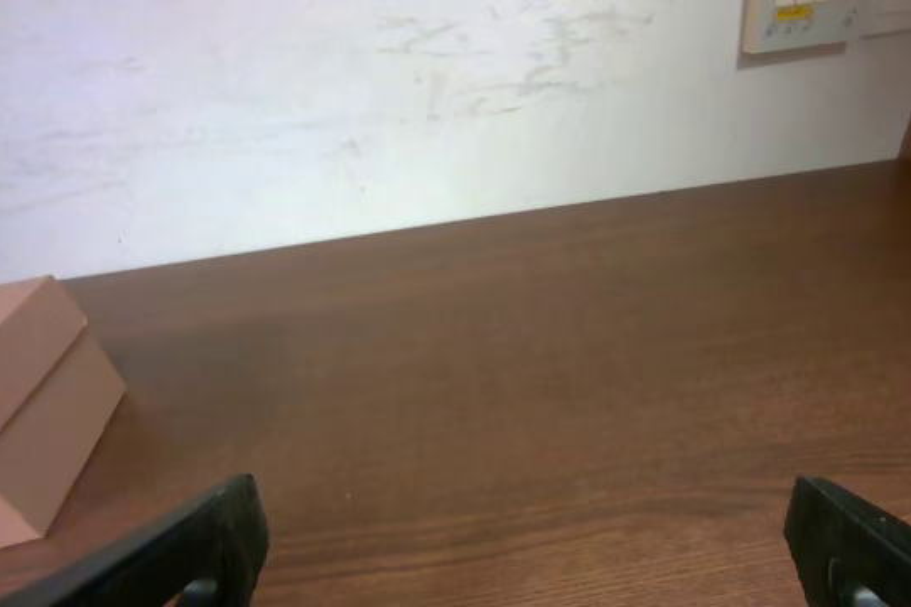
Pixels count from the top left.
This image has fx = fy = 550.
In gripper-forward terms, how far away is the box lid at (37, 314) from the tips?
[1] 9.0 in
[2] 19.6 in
[1]
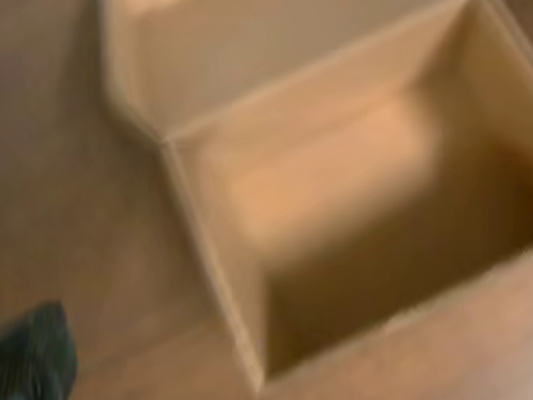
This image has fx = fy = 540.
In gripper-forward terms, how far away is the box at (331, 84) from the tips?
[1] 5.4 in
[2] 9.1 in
[2]
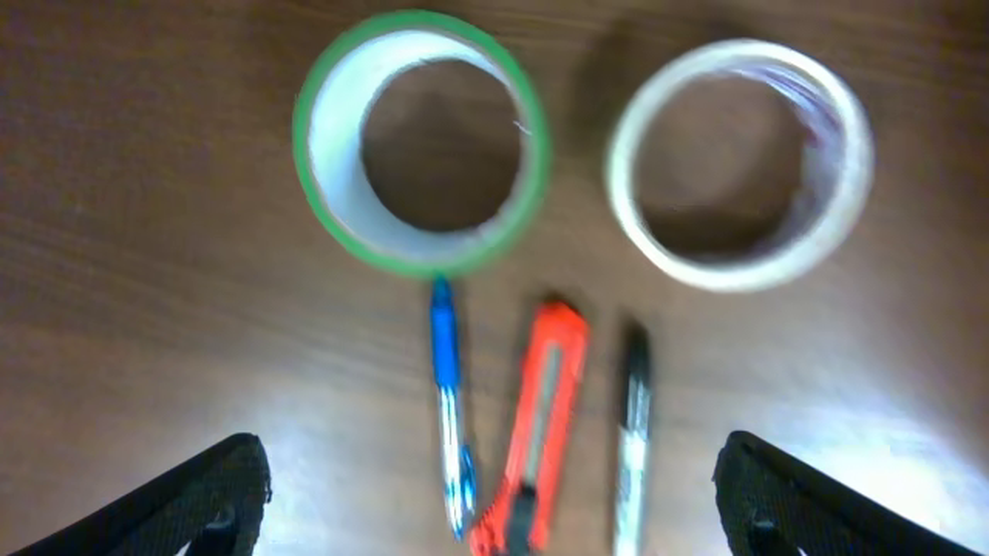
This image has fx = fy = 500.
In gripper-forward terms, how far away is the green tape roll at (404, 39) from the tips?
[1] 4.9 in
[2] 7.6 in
[1]
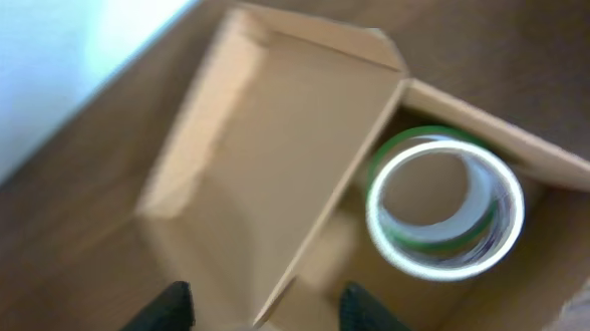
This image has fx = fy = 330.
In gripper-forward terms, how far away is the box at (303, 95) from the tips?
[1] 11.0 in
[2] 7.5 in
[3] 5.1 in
[2]
